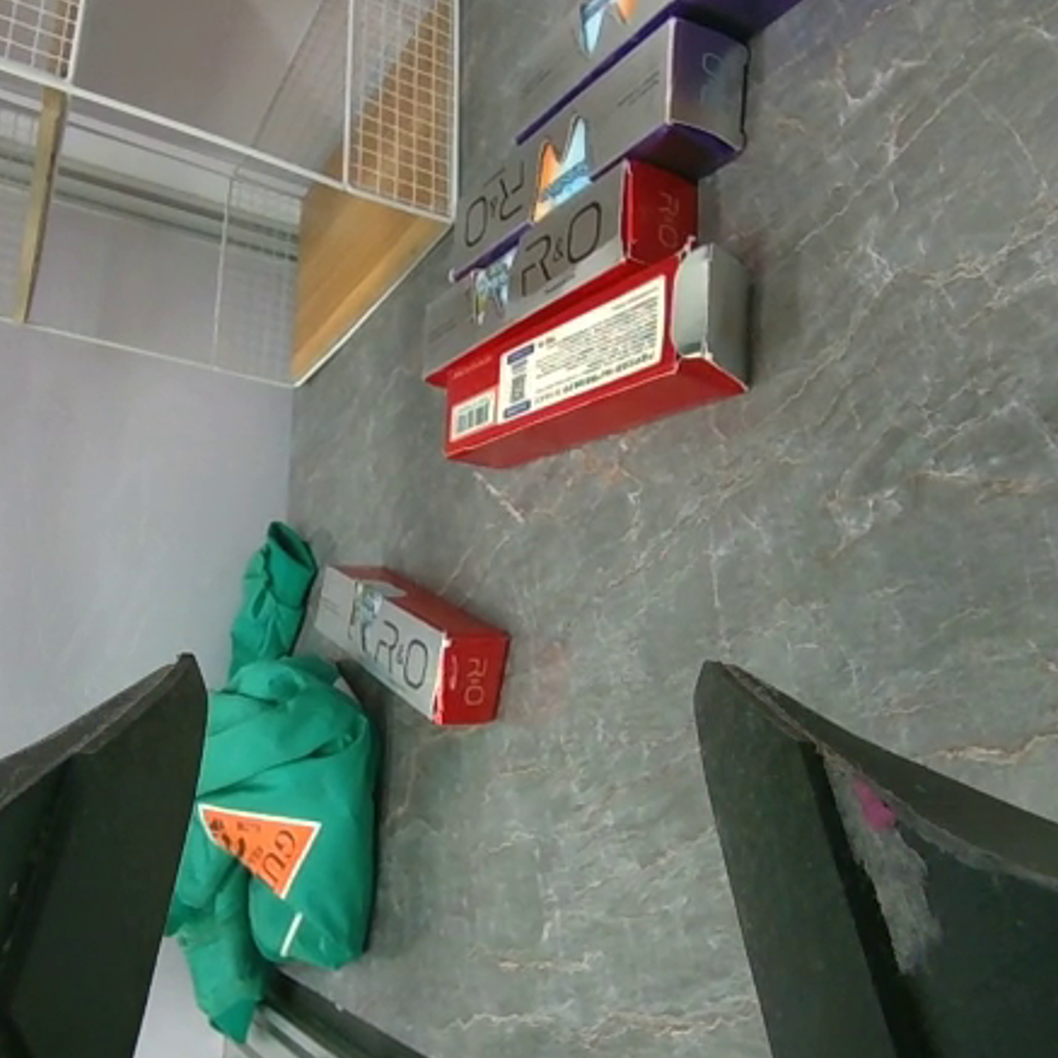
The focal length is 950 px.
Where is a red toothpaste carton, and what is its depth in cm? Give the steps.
Position in the image: (421, 646)
Edges: (386, 685), (434, 598)
Apparent size = sqrt((434 - 386)^2 + (685 - 598)^2) = 99 px
True size ≈ 5.7 cm
Distance from the camera = focal length * true size / apparent size = 950 * 5.7 / 99 = 54.7 cm
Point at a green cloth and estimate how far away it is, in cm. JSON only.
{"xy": [291, 742], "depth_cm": 59.4}
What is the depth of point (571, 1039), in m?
0.42
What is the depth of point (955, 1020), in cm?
7.3
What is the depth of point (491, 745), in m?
0.51
